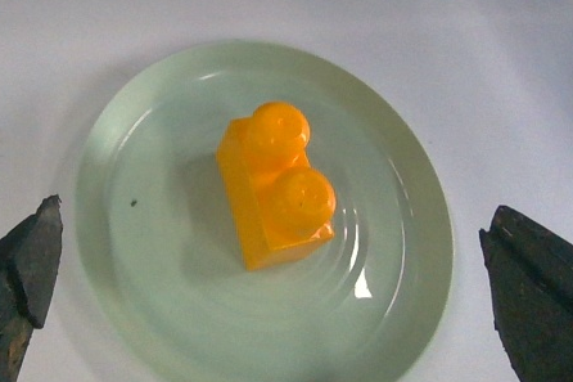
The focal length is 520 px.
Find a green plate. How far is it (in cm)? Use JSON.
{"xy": [172, 272], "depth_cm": 23.2}
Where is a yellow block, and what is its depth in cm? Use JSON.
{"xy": [275, 183], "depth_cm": 21.5}
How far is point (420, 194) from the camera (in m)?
0.274
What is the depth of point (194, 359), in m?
0.216
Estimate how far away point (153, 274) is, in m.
0.229
